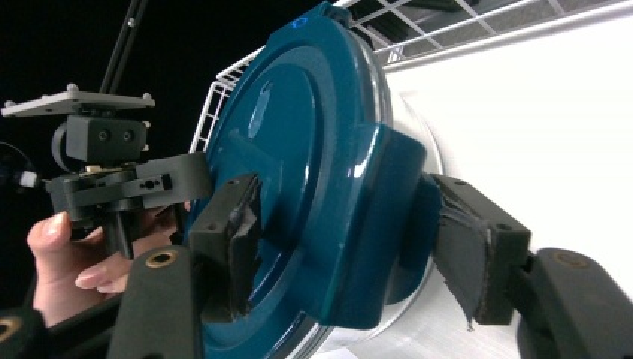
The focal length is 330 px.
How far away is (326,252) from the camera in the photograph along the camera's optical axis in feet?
0.27

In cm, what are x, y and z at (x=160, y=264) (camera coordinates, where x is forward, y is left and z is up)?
(6.5, 3.1, -1.7)

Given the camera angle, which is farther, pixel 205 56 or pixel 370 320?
pixel 205 56

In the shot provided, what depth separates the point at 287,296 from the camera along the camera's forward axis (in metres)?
0.10

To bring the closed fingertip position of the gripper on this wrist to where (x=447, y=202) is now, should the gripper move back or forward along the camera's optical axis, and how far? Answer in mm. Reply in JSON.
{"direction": "back", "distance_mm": 28}

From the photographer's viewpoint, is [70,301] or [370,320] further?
[70,301]

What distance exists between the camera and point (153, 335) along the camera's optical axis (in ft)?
0.16

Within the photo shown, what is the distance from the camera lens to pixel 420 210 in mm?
89

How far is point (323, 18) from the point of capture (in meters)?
0.10

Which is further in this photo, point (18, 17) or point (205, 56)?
point (205, 56)

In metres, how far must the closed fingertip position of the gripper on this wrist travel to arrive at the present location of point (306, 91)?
0.04

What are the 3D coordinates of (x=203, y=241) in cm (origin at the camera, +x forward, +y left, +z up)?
(7.0, 2.4, -1.3)

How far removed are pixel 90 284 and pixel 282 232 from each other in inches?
7.12

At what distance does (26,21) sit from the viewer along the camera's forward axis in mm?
818

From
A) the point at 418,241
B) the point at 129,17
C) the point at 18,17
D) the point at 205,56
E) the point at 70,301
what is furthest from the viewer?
the point at 205,56

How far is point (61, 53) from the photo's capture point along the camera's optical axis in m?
0.87

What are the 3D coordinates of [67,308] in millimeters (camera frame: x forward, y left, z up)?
(227, 175, -91)

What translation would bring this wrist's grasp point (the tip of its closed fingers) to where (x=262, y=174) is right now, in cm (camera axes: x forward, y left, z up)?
(1.5, 3.0, 0.8)

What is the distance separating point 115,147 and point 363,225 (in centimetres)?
22.0

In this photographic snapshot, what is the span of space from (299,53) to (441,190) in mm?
89

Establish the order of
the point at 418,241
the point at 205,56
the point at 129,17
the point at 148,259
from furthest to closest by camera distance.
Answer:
the point at 205,56 → the point at 129,17 → the point at 418,241 → the point at 148,259

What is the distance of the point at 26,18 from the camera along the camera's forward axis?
81.9 cm

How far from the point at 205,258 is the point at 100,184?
0.15 m

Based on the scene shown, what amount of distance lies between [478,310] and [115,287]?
0.741 feet

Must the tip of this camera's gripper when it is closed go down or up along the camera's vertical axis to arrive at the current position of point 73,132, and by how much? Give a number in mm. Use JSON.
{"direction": "up", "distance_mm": 37}

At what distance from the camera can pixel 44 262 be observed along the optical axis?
0.676 feet
